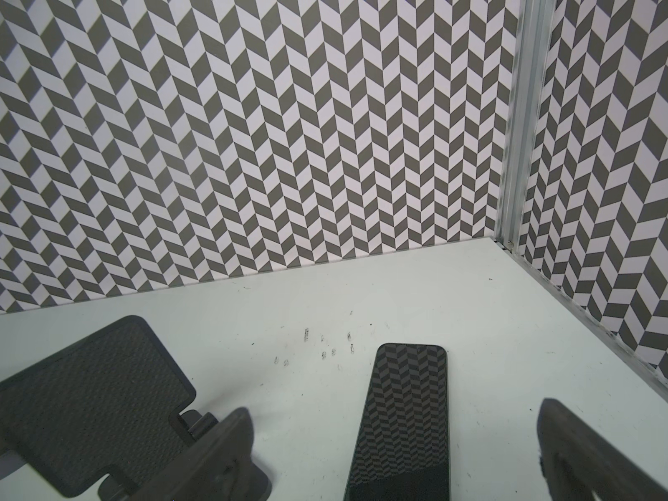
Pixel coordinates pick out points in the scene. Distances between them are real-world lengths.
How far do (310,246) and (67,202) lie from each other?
1.372ft

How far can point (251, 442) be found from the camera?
9.7 centimetres

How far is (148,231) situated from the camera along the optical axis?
1.988 ft

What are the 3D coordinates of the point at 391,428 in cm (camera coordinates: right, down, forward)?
(5.5, 16.1, 25.6)

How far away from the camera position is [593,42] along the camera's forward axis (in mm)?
319

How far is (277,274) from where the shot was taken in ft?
1.874

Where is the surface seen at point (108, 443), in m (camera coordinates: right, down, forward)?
(-0.150, 0.123, 0.213)

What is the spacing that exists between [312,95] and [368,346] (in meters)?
0.396

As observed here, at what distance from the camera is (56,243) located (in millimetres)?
617

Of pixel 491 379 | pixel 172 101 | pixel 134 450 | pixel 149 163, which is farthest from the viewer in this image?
pixel 149 163

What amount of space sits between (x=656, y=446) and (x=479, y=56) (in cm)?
53.0

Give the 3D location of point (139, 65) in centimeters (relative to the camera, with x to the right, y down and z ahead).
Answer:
(-28.3, -25.7, 48.7)

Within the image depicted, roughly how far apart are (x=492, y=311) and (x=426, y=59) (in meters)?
0.398

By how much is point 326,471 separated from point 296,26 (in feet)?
1.867

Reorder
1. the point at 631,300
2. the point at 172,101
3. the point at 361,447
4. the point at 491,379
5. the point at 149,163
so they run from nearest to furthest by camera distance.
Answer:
the point at 361,447
the point at 491,379
the point at 631,300
the point at 172,101
the point at 149,163

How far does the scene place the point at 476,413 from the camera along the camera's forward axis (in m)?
0.252

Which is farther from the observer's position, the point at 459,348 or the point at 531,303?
the point at 531,303

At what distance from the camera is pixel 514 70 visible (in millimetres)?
434

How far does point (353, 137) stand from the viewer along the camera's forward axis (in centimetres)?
51.4

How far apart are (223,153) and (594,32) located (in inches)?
22.72

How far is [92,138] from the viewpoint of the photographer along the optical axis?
1.752 feet

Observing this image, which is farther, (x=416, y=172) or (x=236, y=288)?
(x=236, y=288)
